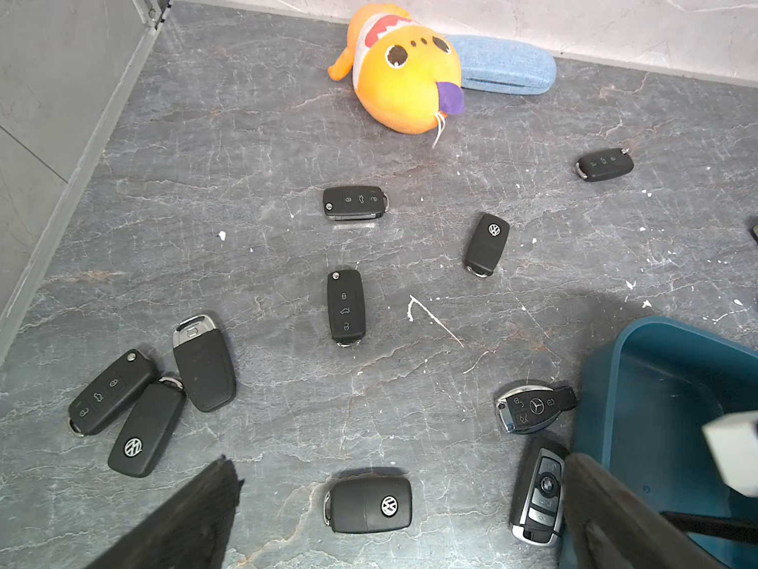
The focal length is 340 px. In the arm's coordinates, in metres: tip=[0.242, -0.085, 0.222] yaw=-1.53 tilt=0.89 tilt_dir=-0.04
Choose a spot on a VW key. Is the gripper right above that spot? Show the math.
VW key: pixel (368, 504)
Spot straight below the gripper: (373, 460)
Offset right in the image: about -0.003 m
Offset up in the image: about -0.029 m
Image right, in the arm's axes = (cos(yaw), sin(yaw)) = (cos(-1.53), sin(-1.53)) = (0.041, -0.999)
Image up, in the arm's axes = (-sin(yaw), cos(yaw)) = (0.999, 0.041)
Move = offset right * image right + offset up * image up = -0.003 * (0.041, -0.999) + (-0.029) * (0.999, 0.041) = (-0.029, 0.002) m
Target = tip + move = (0.242, -0.085) + (-0.029, 0.002) = (0.213, -0.083) m
Length of the move = sqrt((-0.029)^2 + 0.002^2) = 0.029 m
Lined up (within 0.02 m)? 0.029 >= 0.02, so no
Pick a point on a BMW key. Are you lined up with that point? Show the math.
BMW key: pixel (540, 491)
Spot straight below the gripper: (373, 460)
Offset right in the image: about 0.135 m
Offset up in the image: about -0.022 m
Image right, in the arm's axes = (cos(yaw), sin(yaw)) = (cos(-1.53), sin(-1.53)) = (0.041, -0.999)
Image up, in the arm's axes = (-sin(yaw), cos(yaw)) = (0.999, 0.041)
Move = offset right * image right + offset up * image up = 0.135 * (0.041, -0.999) + (-0.022) * (0.999, 0.041) = (-0.016, -0.136) m
Target = tip + move = (0.242, -0.085) + (-0.016, -0.136) = (0.226, -0.221) m
Length of the move = sqrt((-0.016)^2 + (-0.136)^2) = 0.137 m
Lined up (within 0.02 m)? 0.137 >= 0.02, so no
